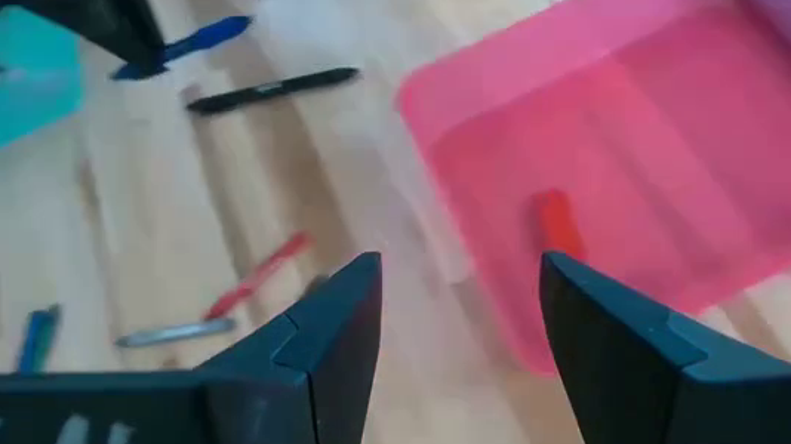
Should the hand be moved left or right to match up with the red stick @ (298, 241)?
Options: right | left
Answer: left
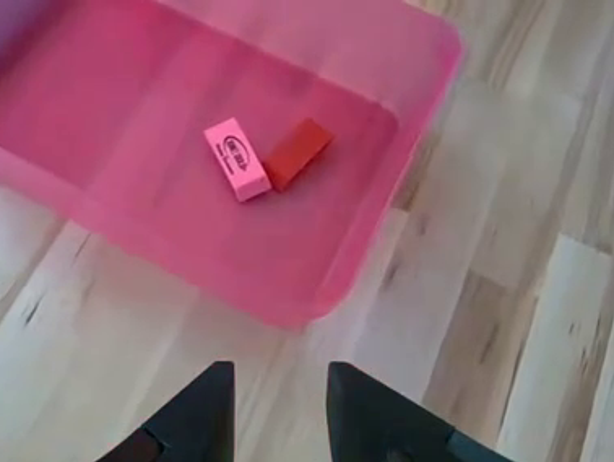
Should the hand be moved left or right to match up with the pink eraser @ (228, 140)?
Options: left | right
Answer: left
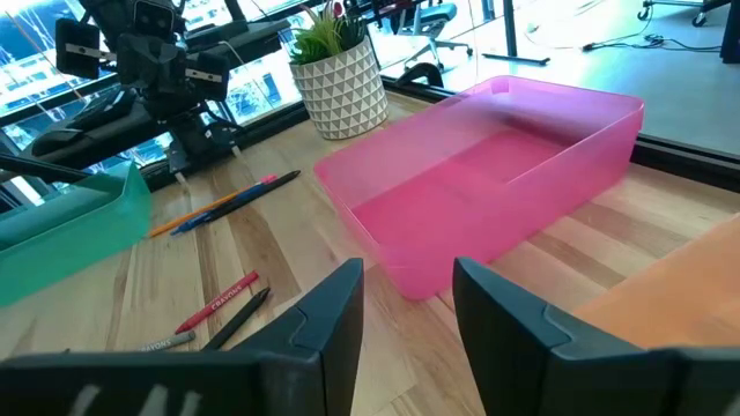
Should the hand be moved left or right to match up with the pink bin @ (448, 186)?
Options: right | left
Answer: right
